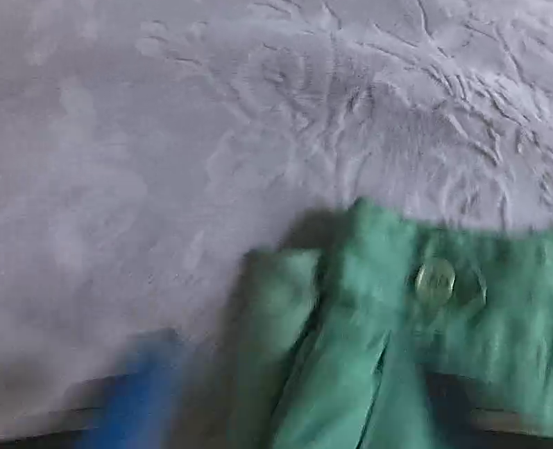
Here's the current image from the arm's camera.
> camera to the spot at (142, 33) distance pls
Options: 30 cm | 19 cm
19 cm
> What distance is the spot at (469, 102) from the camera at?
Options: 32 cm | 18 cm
18 cm
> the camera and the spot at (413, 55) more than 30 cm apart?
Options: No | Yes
No
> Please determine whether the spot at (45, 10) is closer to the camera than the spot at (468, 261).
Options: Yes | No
No
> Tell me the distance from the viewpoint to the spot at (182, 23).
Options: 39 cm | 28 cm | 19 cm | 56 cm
19 cm
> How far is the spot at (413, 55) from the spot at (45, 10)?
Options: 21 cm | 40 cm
21 cm
